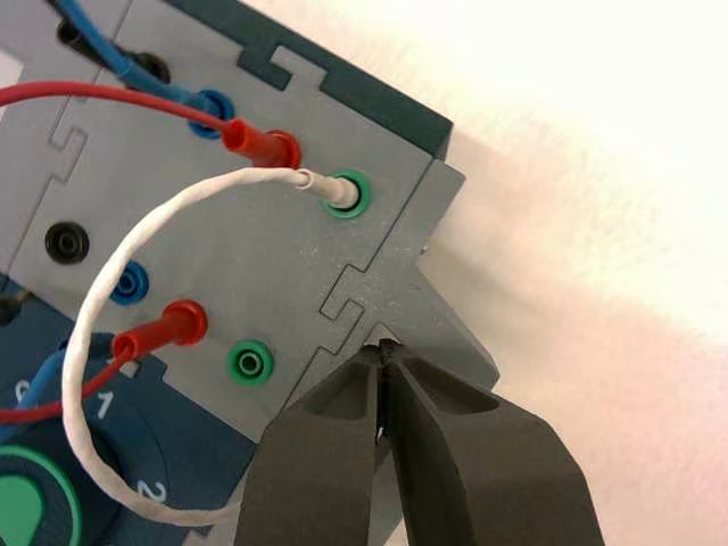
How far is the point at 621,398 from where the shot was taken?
0.694 ft

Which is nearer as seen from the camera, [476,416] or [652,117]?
[476,416]

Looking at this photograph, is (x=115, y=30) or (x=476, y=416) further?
(x=115, y=30)

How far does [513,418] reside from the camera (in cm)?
8.7

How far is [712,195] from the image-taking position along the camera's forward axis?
0.645 ft

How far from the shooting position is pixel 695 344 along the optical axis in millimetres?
204

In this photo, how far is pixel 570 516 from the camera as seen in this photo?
71 mm

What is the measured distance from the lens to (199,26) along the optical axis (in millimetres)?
140

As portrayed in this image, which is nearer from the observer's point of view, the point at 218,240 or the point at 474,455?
the point at 474,455

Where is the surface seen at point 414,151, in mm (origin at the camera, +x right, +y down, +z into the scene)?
(14, -34, 136)

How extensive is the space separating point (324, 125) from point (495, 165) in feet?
0.315

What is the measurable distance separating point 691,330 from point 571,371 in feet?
0.166

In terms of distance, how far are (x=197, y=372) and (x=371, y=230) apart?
0.227ft

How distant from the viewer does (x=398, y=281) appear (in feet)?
0.457

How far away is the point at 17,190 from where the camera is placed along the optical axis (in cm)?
14.9

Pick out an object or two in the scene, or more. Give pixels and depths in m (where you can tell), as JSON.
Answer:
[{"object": "grey handle", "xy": [436, 329], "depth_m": 0.139}, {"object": "green knob", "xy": [15, 502]}]

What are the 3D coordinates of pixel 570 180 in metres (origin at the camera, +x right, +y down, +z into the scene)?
(0.086, -0.039, 0.204)

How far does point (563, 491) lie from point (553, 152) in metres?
0.163
